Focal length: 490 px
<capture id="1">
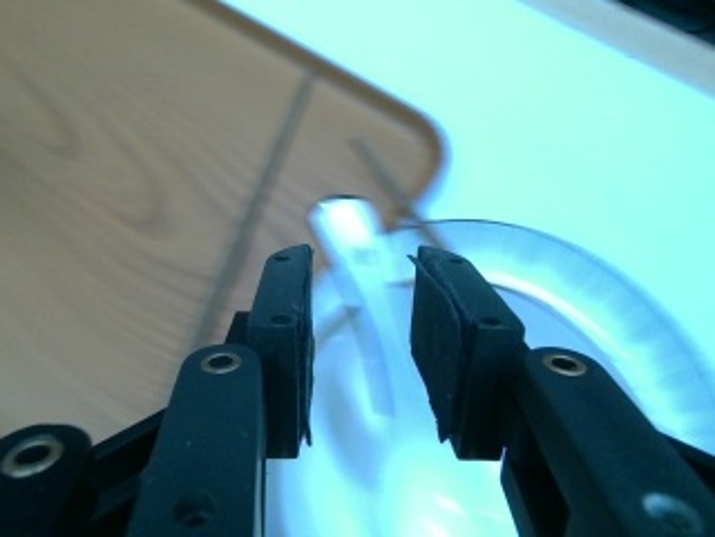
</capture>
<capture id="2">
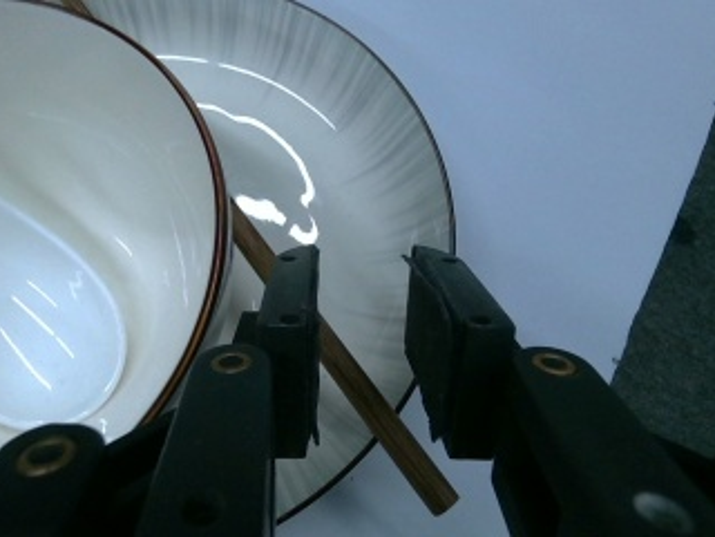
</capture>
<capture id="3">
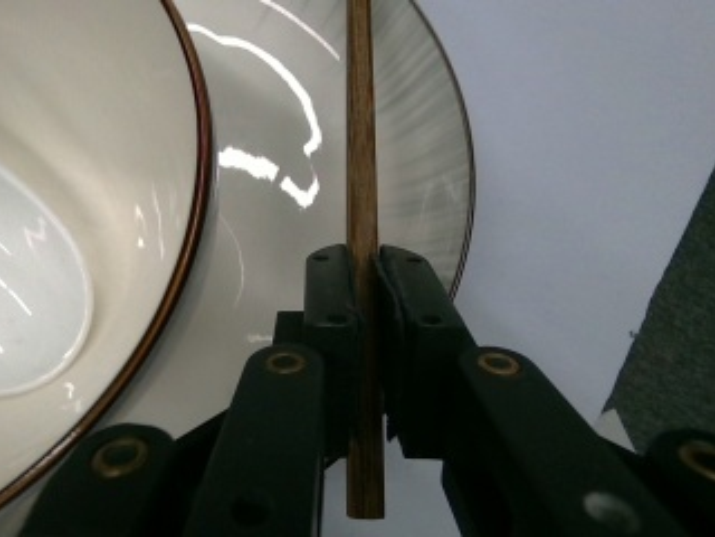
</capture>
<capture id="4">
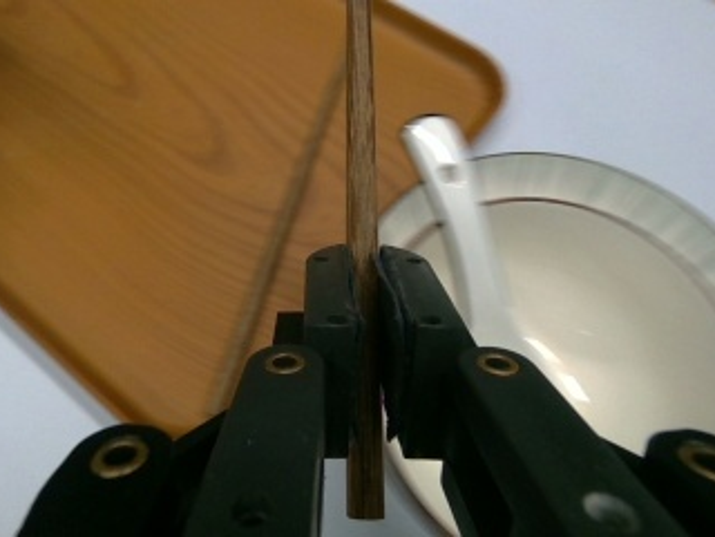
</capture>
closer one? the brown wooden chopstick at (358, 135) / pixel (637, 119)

brown wooden chopstick at (358, 135)

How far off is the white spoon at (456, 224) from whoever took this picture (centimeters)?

15.5

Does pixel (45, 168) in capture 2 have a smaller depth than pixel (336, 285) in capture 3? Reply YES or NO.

NO

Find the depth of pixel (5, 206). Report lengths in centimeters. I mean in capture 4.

22.3

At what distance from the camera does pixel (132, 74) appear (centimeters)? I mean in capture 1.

28.7

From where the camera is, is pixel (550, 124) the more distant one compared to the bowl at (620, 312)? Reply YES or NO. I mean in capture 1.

YES

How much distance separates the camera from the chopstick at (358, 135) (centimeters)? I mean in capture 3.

10.7

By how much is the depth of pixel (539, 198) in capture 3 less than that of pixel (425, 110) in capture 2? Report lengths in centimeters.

3.0

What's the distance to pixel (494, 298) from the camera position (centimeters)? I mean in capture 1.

8.3

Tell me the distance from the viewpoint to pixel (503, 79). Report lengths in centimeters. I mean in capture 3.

17.2

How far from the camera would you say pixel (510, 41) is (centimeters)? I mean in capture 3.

17.7

